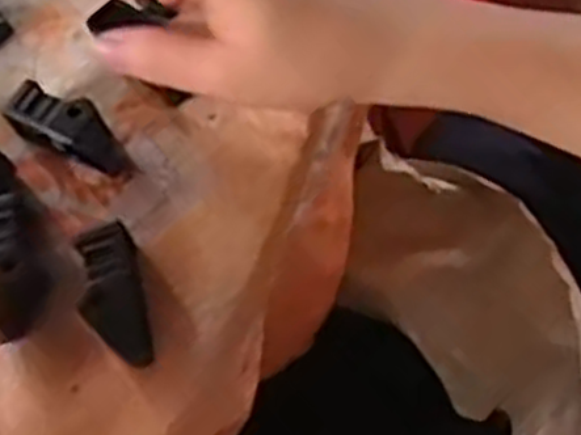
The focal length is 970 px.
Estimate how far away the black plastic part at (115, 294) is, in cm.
33.9
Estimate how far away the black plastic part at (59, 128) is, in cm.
37.3
